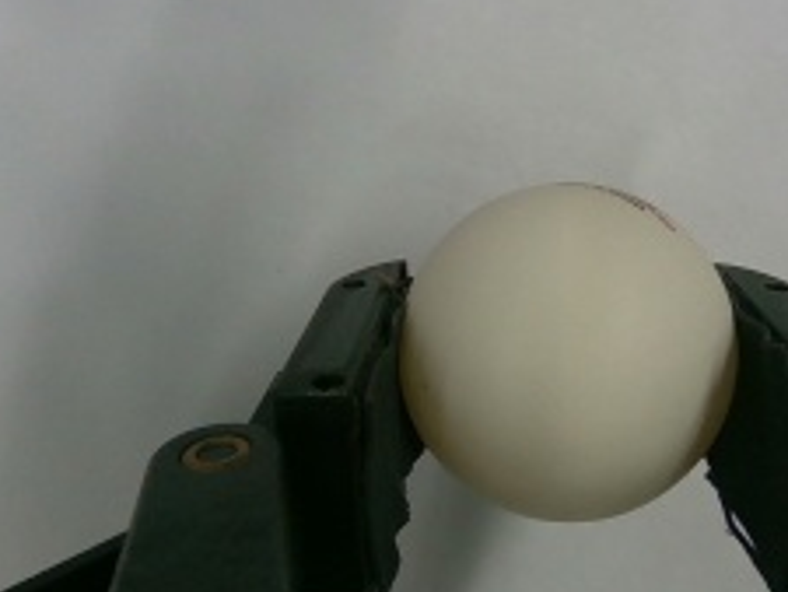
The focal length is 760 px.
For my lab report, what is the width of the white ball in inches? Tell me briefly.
1.3 inches
